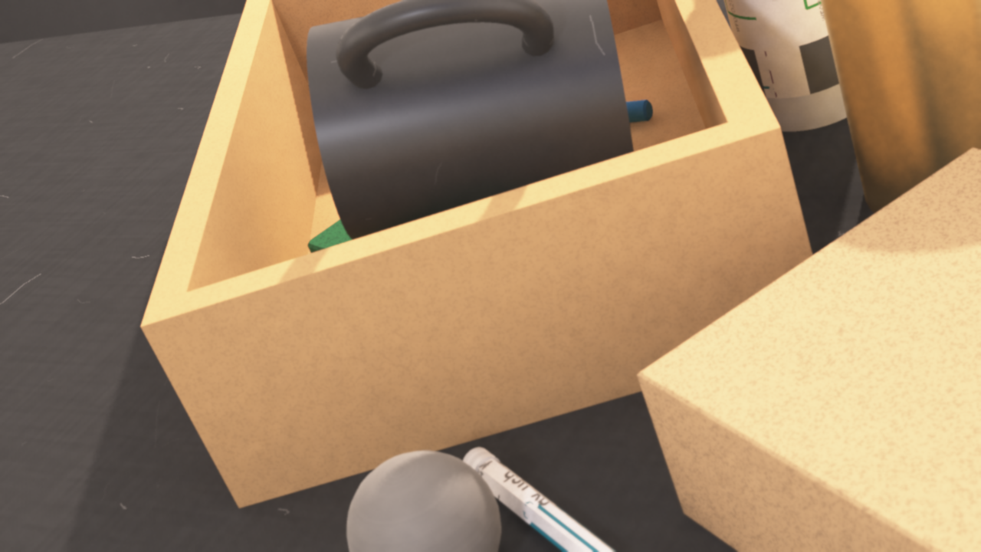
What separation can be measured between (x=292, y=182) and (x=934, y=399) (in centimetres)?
35.1

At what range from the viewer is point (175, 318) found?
0.438 meters

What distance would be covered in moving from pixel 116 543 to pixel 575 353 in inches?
6.61

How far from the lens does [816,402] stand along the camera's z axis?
1.130 ft

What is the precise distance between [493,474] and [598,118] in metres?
0.120

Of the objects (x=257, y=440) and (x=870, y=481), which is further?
(x=257, y=440)

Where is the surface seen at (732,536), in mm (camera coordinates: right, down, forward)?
(64, 69, 381)

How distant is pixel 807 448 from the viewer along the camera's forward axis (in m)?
0.332

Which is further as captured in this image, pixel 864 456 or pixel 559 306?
pixel 559 306

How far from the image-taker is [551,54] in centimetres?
46.4

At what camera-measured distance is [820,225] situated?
50.5cm

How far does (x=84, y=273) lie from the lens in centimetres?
67.6

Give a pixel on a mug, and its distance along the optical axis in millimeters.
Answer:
(460, 103), 465 millimeters

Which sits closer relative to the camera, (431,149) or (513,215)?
(513,215)

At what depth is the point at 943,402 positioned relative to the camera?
0.330 m

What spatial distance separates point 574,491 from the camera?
427 mm

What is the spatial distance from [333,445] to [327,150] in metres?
0.095

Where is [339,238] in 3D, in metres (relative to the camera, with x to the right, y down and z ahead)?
(-0.057, -0.014, 0.541)
